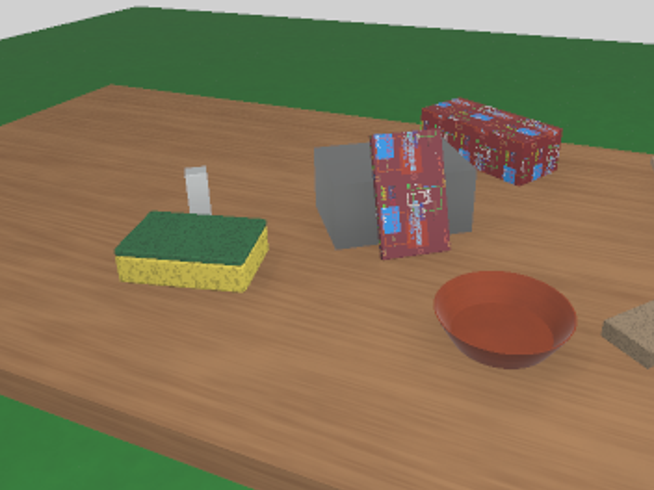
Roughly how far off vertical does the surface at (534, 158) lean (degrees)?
0

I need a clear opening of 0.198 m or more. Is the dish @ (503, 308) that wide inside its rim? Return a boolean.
false

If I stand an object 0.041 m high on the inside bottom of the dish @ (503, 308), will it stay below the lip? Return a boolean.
false

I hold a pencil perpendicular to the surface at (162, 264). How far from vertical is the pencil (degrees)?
88

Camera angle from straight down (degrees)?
60

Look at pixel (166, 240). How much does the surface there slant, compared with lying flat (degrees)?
0

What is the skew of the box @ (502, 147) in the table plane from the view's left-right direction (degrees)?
53

